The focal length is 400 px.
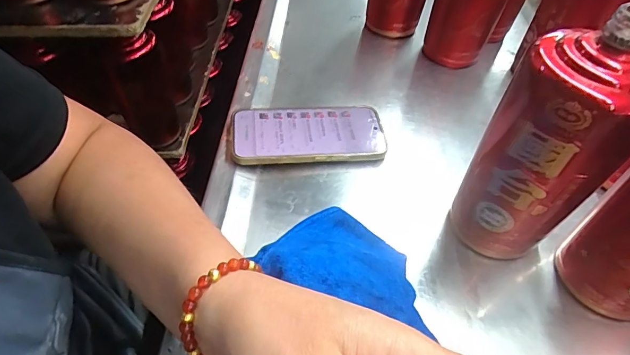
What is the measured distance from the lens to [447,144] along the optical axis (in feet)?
1.43

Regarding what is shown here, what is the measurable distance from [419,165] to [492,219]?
145mm

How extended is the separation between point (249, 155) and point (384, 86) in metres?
0.22

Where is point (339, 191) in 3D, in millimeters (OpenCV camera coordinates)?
(24, 14, 389)

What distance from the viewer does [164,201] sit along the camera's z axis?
245 mm

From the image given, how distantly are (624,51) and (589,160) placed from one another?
0.06 m

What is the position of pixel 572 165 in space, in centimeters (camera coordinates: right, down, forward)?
(15.6, -0.7, 24.6)

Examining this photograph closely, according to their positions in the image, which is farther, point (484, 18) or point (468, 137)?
point (484, 18)

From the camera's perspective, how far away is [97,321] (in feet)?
1.10

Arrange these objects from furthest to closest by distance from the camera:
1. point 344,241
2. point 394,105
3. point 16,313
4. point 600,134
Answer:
point 394,105
point 344,241
point 600,134
point 16,313

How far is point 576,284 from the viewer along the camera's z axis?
0.32m

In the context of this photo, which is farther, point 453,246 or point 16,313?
point 453,246

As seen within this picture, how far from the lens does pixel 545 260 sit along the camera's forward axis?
36.5cm

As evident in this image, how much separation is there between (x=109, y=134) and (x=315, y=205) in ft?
0.61

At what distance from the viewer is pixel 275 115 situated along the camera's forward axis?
0.43 m

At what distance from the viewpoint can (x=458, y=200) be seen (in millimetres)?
351

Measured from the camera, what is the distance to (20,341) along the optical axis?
199 millimetres

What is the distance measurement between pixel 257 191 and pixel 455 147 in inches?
8.60

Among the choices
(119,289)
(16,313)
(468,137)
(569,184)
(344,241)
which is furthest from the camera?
(468,137)

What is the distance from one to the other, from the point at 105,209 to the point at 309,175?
197mm

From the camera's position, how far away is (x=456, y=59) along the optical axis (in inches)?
20.37

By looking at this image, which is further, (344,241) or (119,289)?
(119,289)

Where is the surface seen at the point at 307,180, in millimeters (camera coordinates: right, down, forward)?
(-8, 3, 391)
